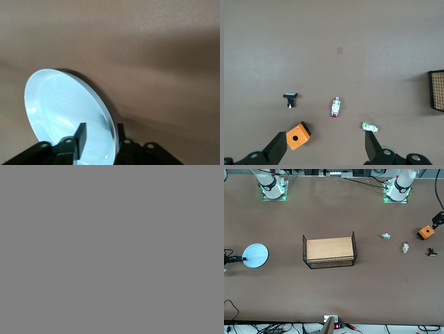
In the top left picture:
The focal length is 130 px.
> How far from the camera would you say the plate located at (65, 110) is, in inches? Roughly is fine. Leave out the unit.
8
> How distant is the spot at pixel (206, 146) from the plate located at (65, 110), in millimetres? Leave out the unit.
188
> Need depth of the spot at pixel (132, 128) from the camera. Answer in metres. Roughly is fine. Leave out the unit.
0.16
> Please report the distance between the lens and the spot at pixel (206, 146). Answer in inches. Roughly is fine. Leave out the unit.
5
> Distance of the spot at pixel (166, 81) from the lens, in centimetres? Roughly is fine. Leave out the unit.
13
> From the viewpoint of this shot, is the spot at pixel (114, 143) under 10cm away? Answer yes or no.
no
